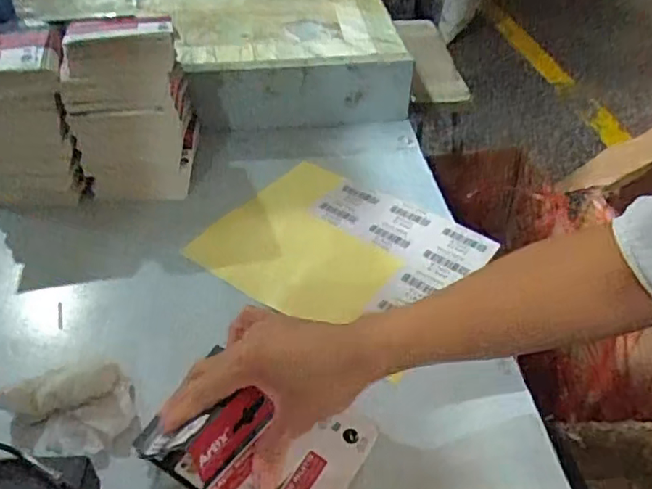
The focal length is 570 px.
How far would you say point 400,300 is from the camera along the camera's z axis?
50.7 cm

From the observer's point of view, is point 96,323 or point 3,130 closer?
point 96,323

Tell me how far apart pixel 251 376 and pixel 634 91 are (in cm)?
200.0

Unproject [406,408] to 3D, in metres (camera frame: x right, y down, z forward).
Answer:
(0.057, 0.118, 0.427)

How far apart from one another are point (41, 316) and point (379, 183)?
367mm

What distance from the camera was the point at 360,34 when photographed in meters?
0.760

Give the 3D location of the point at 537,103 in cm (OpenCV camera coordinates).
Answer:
(69.6, -47.0, 193.0)

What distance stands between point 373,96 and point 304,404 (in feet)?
1.471

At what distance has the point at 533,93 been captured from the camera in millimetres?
1891

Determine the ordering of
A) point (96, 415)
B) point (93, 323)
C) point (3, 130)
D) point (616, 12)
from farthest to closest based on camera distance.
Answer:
1. point (616, 12)
2. point (3, 130)
3. point (93, 323)
4. point (96, 415)

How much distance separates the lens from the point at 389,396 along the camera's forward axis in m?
0.429

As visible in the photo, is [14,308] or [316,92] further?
[316,92]

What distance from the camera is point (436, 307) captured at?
0.376m

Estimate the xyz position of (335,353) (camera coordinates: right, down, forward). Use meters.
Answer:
(0.005, 0.067, 0.361)

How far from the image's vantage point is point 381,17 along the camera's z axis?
80.7cm

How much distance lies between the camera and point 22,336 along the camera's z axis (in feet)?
1.549

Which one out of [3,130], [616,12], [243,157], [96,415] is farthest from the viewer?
[616,12]

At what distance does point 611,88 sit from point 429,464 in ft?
6.088

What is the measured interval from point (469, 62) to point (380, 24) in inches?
53.47

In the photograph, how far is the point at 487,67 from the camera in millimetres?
1782

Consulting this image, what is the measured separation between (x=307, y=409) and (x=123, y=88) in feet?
1.161

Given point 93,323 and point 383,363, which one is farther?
point 93,323

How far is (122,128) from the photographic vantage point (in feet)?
1.793
